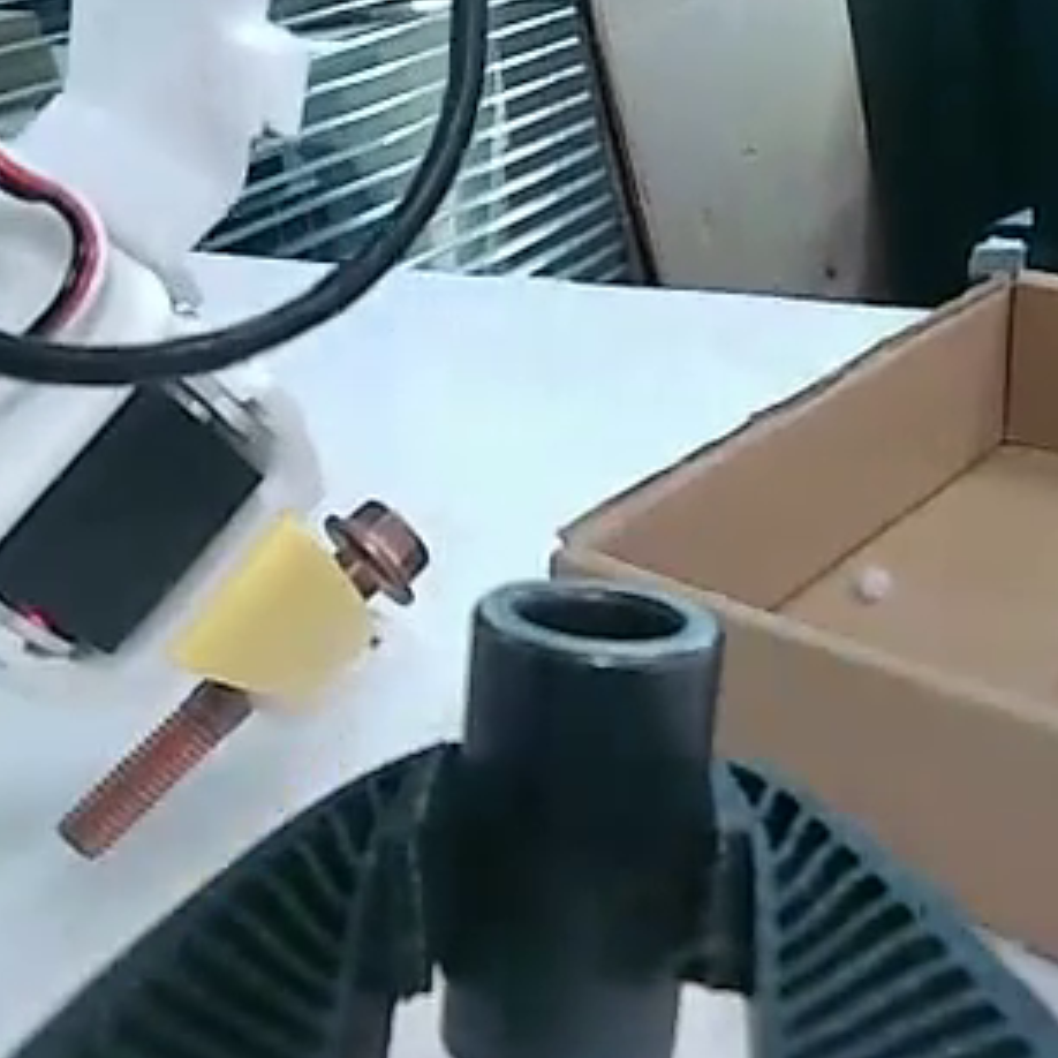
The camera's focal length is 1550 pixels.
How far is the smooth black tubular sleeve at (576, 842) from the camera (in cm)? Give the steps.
True size ≈ 2.3 cm
Edge pixels: (429, 826), (717, 859)
Apparent size = √((717 - 429)² + (859 - 826)²) = 290 px
Distance = focal length × true size / apparent size = 1550 × 2.3 / 290 = 12.3 cm
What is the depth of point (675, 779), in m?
0.121
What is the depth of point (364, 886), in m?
0.110
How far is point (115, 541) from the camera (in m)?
0.240
